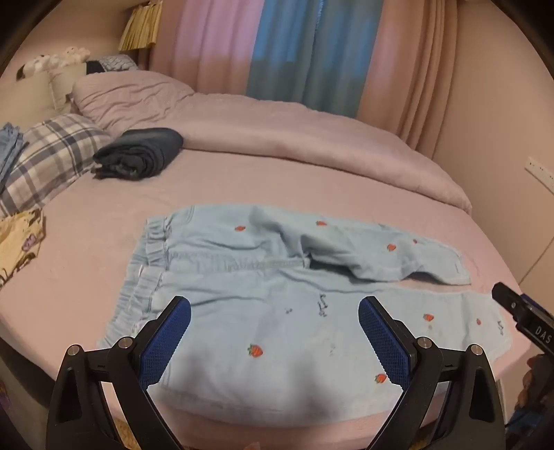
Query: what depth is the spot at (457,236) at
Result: About 37.8 centimeters.
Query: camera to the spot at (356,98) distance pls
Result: About 109.8 centimeters.
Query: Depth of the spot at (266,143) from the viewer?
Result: About 56.2 centimeters.
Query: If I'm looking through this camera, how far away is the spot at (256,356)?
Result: About 17.5 centimeters.
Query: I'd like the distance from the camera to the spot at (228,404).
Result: About 13.8 centimeters.
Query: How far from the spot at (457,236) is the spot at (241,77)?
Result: About 138.5 centimeters.
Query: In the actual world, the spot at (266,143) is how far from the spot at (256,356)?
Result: About 53.9 centimeters.
